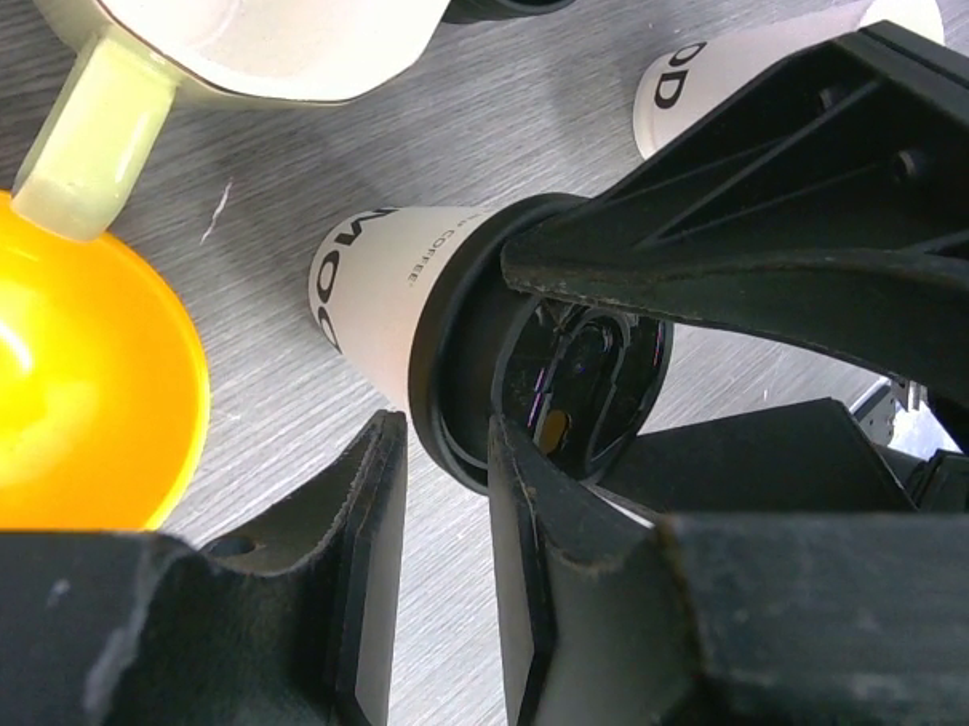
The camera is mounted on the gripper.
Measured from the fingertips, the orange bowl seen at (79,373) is 116 mm away.
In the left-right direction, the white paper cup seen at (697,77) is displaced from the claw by 117 mm to the right.
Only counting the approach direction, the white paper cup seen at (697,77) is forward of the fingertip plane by 200 mm.
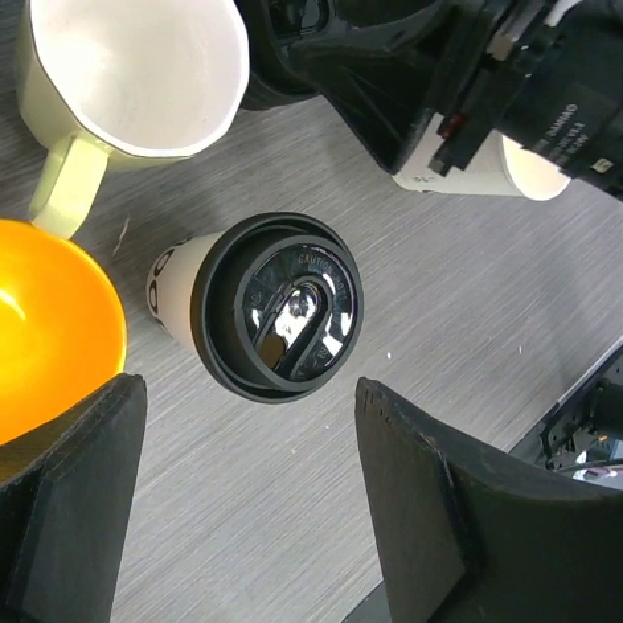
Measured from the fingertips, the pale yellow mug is 206 mm away.
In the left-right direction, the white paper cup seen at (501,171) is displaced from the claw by 155 mm to the right.
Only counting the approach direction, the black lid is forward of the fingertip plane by 72 mm.
